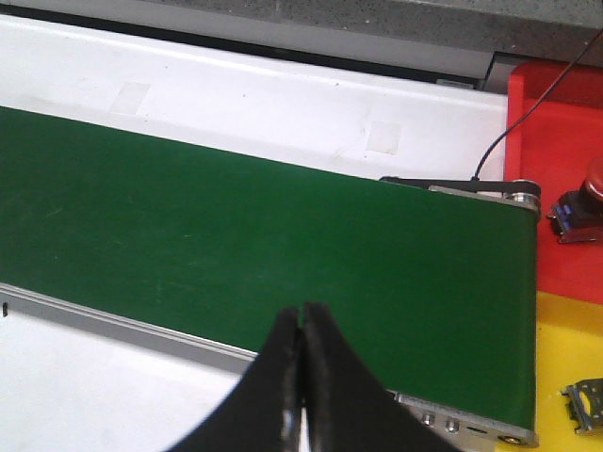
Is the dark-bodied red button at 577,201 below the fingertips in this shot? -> no
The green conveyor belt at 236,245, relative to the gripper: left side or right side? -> left
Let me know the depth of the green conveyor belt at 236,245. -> 0.326m
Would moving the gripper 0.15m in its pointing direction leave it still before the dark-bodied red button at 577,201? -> yes
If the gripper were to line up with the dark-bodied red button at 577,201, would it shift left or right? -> right
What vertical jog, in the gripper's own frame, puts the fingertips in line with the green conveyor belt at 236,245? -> down: 0.063m
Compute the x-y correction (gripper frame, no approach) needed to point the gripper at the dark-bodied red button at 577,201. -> right: 0.213m, down: 0.048m
